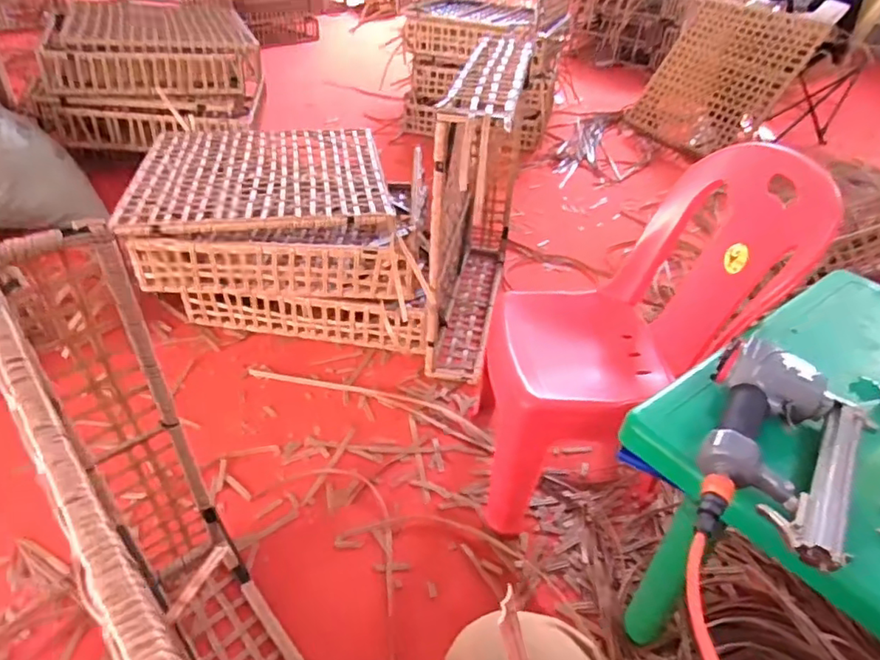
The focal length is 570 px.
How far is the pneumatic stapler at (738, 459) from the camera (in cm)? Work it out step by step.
Edge pixels: (740, 339), (836, 569)
Real span ≈ 26.0 cm
Span in pixels = sqrt((836 - 740)^2 + (569 - 339)^2) = 249 px
Depth = focal length * real span / span in pixels = 570 * 26.0 / 249 = 59.5 cm
